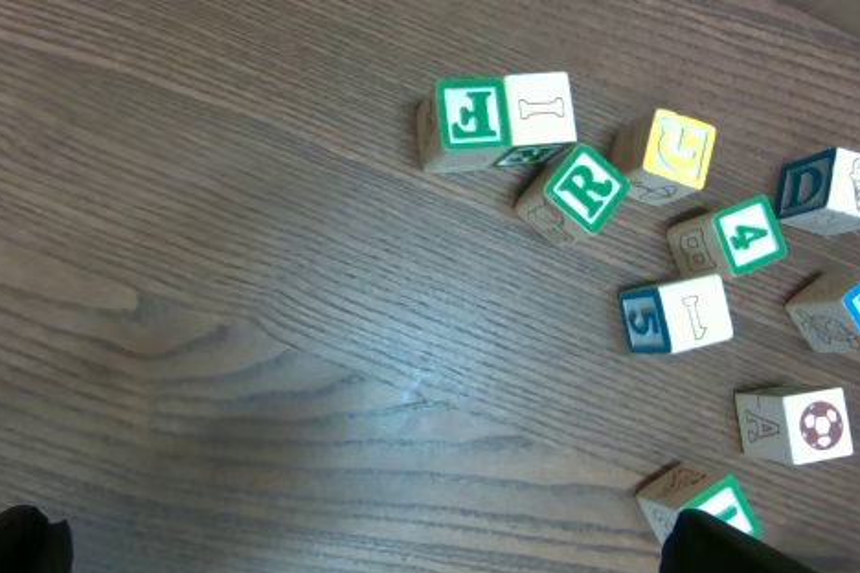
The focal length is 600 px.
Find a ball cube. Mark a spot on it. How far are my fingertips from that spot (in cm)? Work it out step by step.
Where the fingertips would meet: pixel (338, 543), depth ≈ 9.5 cm
Ball cube: pixel (792, 419), depth ≈ 25.8 cm
Ahead = object depth - fingertip depth = 25.8 - 9.5 = 16.3 cm
Right of the fingertips ≈ 19.7 cm
Down from the fingertips ≈ 0.4 cm
Straight-line distance = sqrt(ahead^2 + right^2 + down^2) = sqrt(16.3^2 + 19.7^2 + 0.4^2) = 25.6 cm
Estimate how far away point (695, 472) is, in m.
0.268
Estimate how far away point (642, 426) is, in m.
0.281
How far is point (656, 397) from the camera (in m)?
0.283
